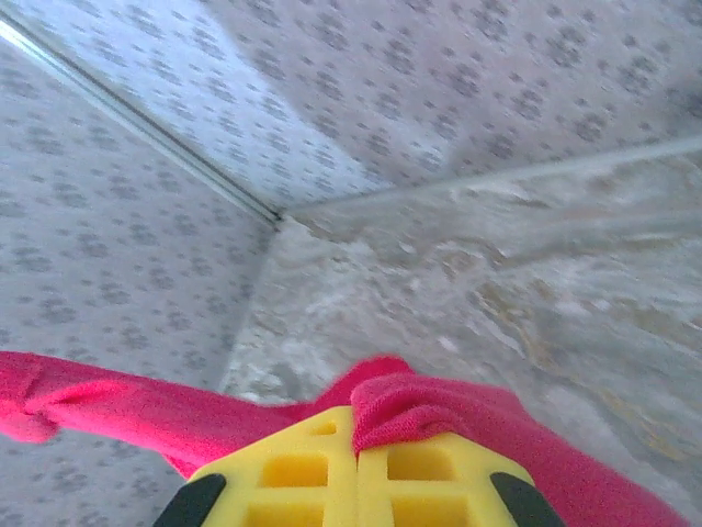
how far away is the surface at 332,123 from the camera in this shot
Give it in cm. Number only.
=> 66.4
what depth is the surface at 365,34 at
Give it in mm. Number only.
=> 505
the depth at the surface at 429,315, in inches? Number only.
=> 23.7
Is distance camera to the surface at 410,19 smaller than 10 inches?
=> no
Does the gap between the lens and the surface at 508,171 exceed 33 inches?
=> no
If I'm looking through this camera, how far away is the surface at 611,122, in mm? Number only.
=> 527
